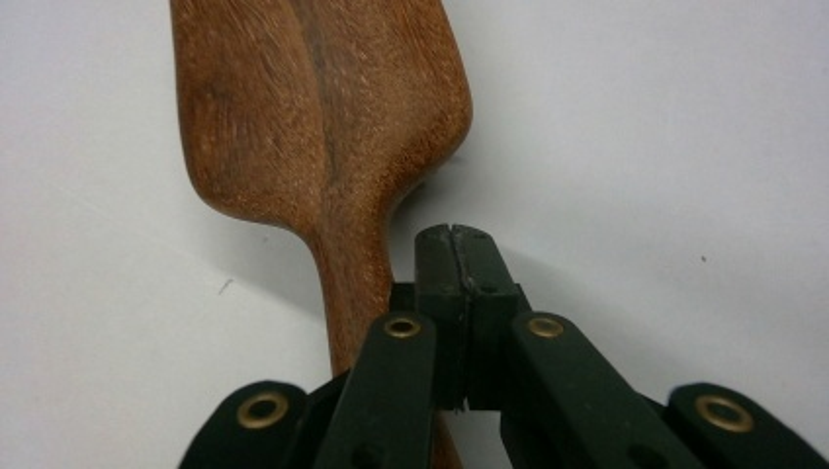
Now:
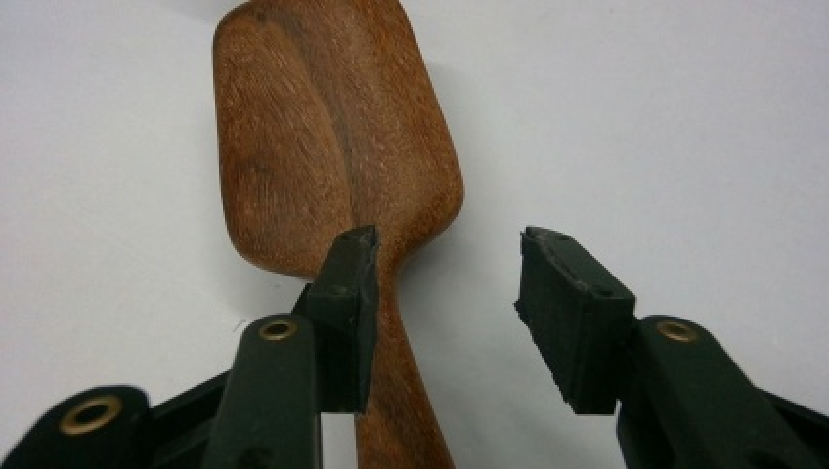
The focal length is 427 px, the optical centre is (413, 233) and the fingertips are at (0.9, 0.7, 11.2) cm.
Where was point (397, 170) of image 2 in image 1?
[383, 85]
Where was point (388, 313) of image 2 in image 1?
[374, 263]
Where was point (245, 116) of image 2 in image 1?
[200, 30]
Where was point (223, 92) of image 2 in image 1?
[178, 5]
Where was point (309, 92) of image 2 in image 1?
out of view
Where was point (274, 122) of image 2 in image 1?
[233, 34]
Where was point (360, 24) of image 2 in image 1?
out of view
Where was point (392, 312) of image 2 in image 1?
[378, 262]
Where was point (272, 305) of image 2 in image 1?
[262, 260]
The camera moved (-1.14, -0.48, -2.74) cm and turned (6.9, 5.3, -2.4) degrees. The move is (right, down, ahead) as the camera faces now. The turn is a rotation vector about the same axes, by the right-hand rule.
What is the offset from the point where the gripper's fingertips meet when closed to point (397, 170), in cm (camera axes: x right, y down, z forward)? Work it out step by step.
Match in image 1: (383, 85)
Lens distortion: small
Without the rotation = (383, 85) rotated by (-6.9, -5.3, 2.4) degrees = (350, 138)
Shift in x = 350 - 397 = -47 px
Pixels from centre = 350 - 413 = -63 px
Depth = (focal length * move right - pixels from centre * move ahead) / shift = (427 * (-1.14) - (-63) * (-2.74)) / (-47) = (-486.78 - 172.62) / (-47) = -659.4 / (-47) = 14.0 cm
Right of the camera = (x - centre x) * depth / focal length = (397 - 413) * 14.0 / 427 = -0.5 cm
Down from the camera = (y - centre y) * depth / focal length = (170 - 233) * 14.0 / 427 = -2.1 cm
From the fingertips = (right, down, depth) - fingertips = (-0.5, -2.1, 14.0) - (0.9, 0.7, 11.2) = (-1.4, -2.8, 2.8) cm
Is that point where the fingertips would close? no
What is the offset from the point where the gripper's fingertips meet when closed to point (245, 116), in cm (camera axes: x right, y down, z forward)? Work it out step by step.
Match in image 1: (200, 30)
Lens distortion: small
Without the rotation = (200, 30) rotated by (-6.9, -5.3, 2.4) degrees = (168, 72)
Shift in x = 168 - 245 = -77 px
Pixels from centre = 168 - 413 = -245 px
Depth = (focal length * move right - pixels from centre * move ahead) / shift = (427 * (-1.14) - (-245) * (-2.74)) / (-77) = (-486.78 - 671.3) / (-77) = -1158.08 / (-77) = 15.0 cm
Right of the camera = (x - centre x) * depth / focal length = (245 - 413) * 15.0 / 427 = -5.9 cm
Down from the camera = (y - centre y) * depth / focal length = (116 - 233) * 15.0 / 427 = -4.1 cm
From the fingertips = (right, down, depth) - fingertips = (-5.9, -4.1, 15.0) - (0.9, 0.7, 11.2) = (-6.8, -4.8, 3.8) cm
Is that point where the fingertips would close? no
